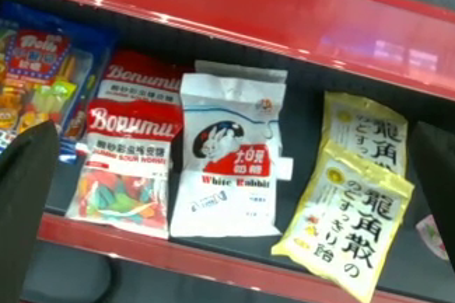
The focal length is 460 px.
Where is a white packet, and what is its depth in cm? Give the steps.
Location: (224, 208)
Edge pixels: (224, 236), (232, 79)
Apparent size = √((232 − 224)² + (236 − 79)²) = 157 px
Actual size ≈ 21.4 cm
Distance from the camera = focal length × actual size ÷ apparent size = 460 × 21.4 ÷ 157 = 62.7 cm
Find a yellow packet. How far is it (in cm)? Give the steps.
Location: (356, 199)
Edge pixels: (301, 199), (389, 244)
Apparent size = √((389 − 301)² + (244 − 199)²) = 99 px
Actual size ≈ 12.6 cm
Distance from the camera = focal length × actual size ÷ apparent size = 460 × 12.6 ÷ 99 = 58.5 cm
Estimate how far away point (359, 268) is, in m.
0.576
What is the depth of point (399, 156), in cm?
67.0
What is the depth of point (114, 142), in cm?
58.7
